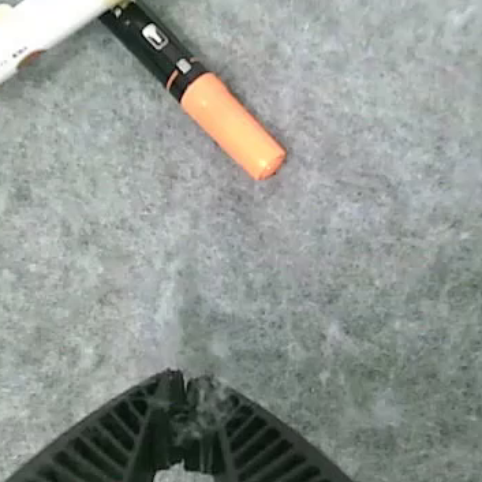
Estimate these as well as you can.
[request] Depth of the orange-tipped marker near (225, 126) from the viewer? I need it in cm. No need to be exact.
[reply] I'd estimate 14 cm.
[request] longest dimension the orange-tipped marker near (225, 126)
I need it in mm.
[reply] 28 mm or so.
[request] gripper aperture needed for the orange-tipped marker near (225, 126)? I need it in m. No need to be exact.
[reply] I'd say 0.01 m.
